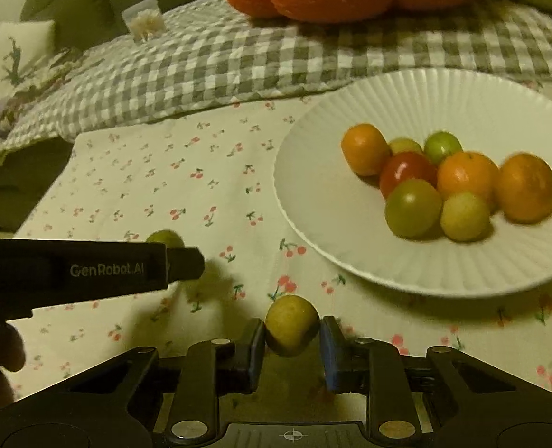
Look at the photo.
Question: i need the depth for the white ribbed plate at [436, 103]
A rough figure will do.
Answer: 240 millimeters

Question: What is the distance between the small yellow-green round fruit at [292, 324] and the point at [497, 179], measured point to point? A rough figure will do.
Answer: 131 millimeters

Question: What depth would a depth sensor at the camera report for the small yellow-green round fruit at [292, 324]? A rough figure will do.
Answer: 123 millimeters

Question: Which has the larger distance to the camera, the point at [23, 164] or the point at [504, 28]?
Answer: the point at [23, 164]

Question: How much distance separates the camera from the point at [105, 165]? A rough figure will do.
Answer: 393 millimeters

Question: I want to know how far the white ribbed plate at [436, 103] is from the point at [23, 164]. A rough figure will do.
Answer: 751 millimeters

